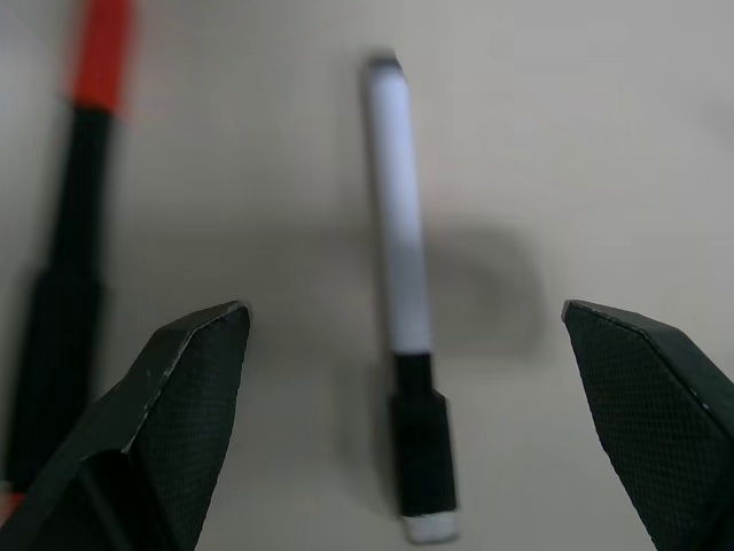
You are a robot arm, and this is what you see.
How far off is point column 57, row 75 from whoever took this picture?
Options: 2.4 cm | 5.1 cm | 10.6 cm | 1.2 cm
10.6 cm
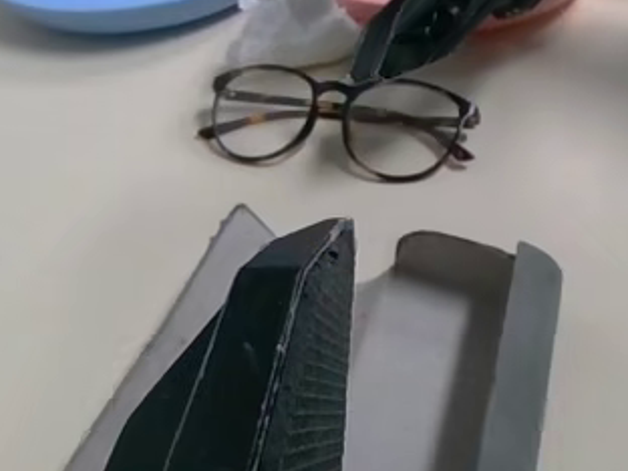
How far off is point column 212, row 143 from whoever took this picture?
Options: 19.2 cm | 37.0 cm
37.0 cm
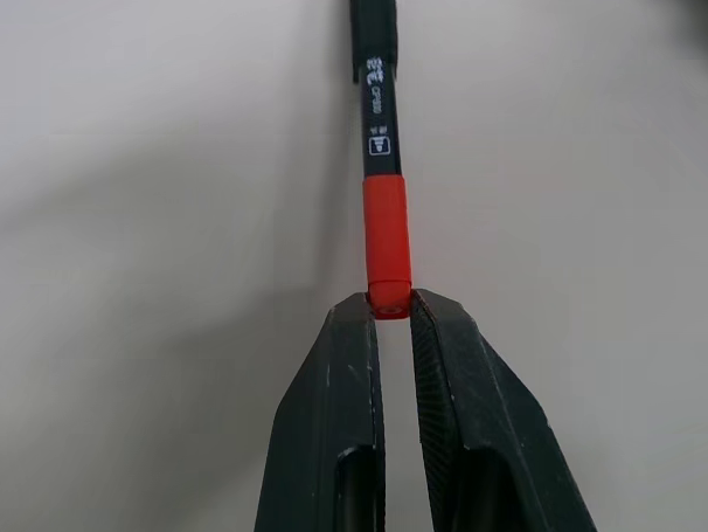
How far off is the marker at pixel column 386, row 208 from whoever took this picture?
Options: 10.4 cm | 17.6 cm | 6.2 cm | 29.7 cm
10.4 cm
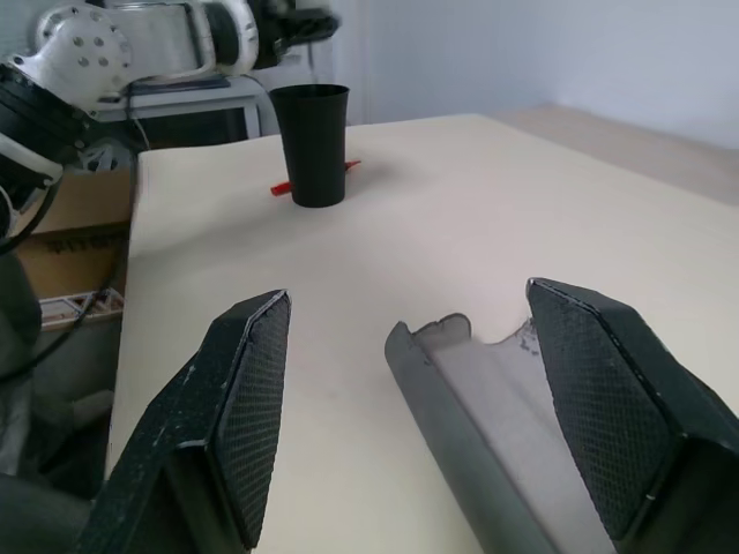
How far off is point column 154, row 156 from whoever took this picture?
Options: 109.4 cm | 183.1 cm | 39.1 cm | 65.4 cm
65.4 cm
